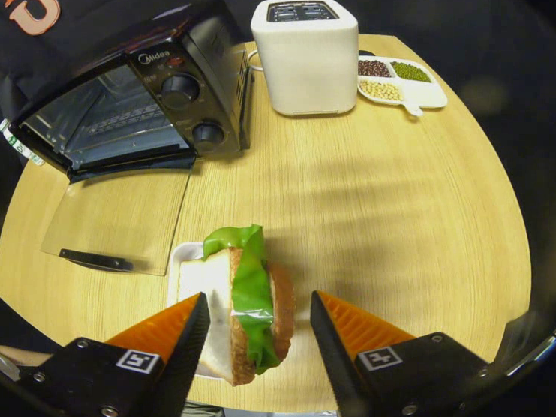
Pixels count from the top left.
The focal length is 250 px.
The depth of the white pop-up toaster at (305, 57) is 0.218 meters.
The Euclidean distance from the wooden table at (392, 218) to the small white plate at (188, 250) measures 0.218 meters.
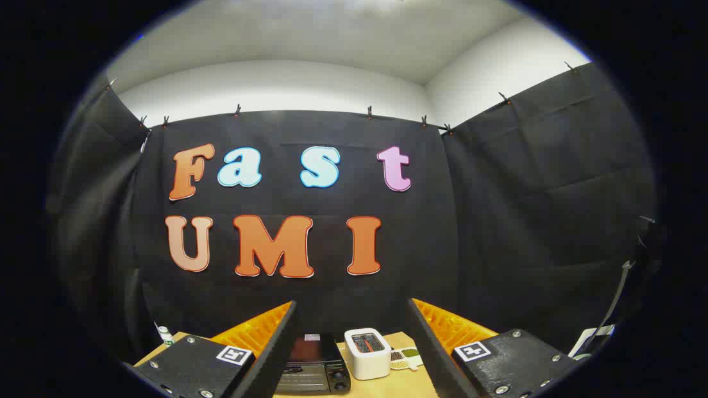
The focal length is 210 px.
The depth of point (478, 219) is 0.960 meters.
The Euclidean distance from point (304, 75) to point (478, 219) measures 2.212 meters.
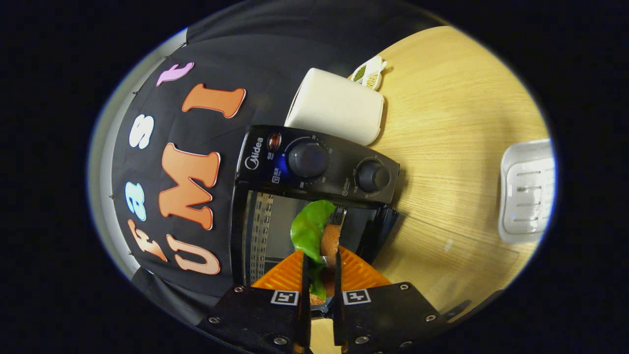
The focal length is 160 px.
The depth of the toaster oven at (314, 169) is 0.125 meters.
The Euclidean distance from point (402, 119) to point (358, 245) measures 0.217 meters.
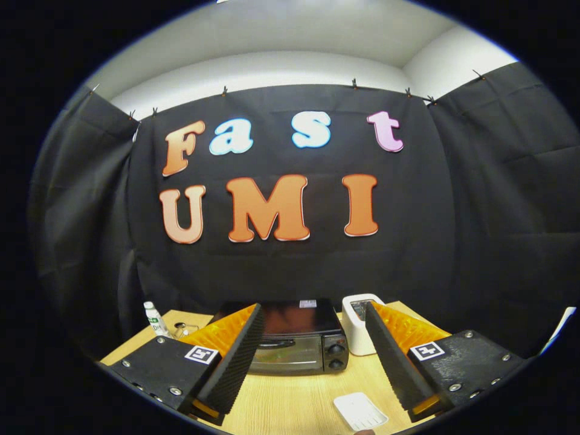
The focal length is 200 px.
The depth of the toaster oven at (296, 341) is 0.319 meters.
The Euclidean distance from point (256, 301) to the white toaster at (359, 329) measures 0.538 meters.
